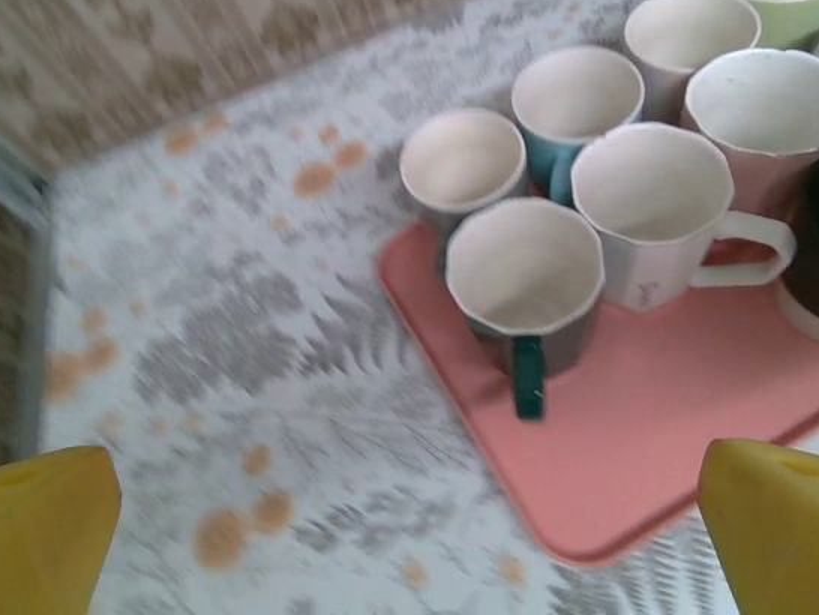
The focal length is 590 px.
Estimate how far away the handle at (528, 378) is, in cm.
29.1
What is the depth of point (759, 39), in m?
0.40
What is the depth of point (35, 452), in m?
0.47
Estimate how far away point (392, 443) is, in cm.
39.6
